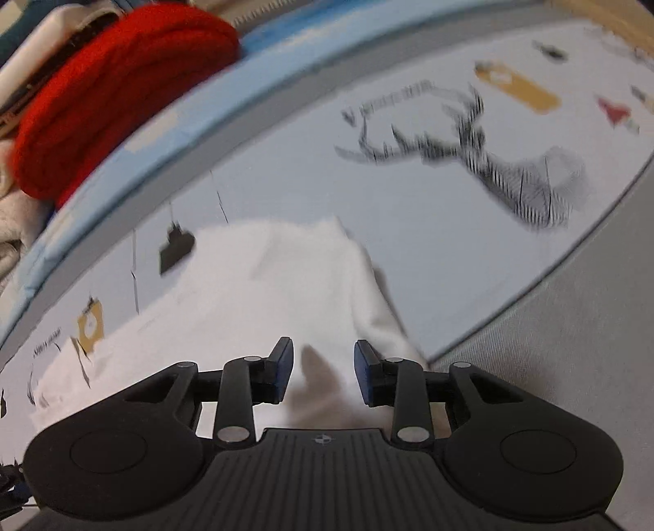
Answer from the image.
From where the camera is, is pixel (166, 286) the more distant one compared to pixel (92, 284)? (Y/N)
N
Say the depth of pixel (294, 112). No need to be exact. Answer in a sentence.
The distance between the camera and pixel (294, 112) comes out to 361 mm.
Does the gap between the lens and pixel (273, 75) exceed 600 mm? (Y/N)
N
